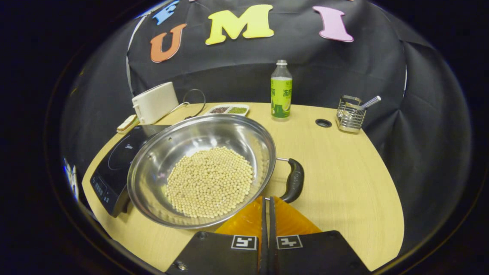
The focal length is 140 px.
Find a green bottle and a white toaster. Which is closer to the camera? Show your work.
Green bottle: pixel (281, 92), depth ≈ 36.8 cm
White toaster: pixel (155, 102), depth ≈ 43.7 cm
Compare the depths: 36.8 < 43.7
Closer: green bottle
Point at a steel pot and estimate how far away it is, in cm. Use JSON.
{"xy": [204, 167], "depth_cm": 26.2}
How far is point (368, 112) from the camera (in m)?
0.599
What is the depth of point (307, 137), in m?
0.364
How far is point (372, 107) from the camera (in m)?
0.570
